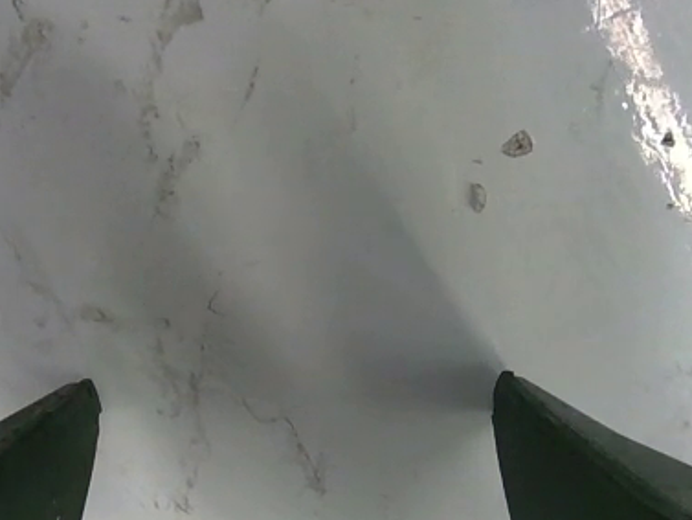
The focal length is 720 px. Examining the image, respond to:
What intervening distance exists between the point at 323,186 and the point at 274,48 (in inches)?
1.03

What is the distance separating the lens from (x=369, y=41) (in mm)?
129

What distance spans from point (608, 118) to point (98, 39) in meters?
0.093

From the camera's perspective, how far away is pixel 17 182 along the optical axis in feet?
0.441

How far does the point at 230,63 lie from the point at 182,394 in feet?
0.224

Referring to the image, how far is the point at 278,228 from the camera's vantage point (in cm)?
13.9

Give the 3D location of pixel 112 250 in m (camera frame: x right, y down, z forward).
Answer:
(-0.046, -0.002, 0.139)

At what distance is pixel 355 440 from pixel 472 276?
0.044 m

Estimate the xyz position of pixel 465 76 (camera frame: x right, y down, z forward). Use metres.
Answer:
(0.021, -0.032, 0.132)

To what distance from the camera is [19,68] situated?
12.8 cm

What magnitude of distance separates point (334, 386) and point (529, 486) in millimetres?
44

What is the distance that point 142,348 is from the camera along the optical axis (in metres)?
0.146

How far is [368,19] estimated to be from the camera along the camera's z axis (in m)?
0.128

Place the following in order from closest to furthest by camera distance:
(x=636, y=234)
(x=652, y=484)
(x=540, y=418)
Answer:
1. (x=652, y=484)
2. (x=540, y=418)
3. (x=636, y=234)

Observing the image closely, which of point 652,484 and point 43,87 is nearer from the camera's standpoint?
point 652,484

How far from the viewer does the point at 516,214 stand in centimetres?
14.0

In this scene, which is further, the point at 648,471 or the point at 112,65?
the point at 112,65

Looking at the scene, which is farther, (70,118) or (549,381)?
(549,381)

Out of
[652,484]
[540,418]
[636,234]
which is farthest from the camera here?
[636,234]

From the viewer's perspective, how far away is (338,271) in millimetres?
143

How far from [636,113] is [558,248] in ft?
0.092

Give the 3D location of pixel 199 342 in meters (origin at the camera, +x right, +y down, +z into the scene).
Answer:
(-0.030, 0.017, 0.146)

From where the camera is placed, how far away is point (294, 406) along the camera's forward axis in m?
0.152
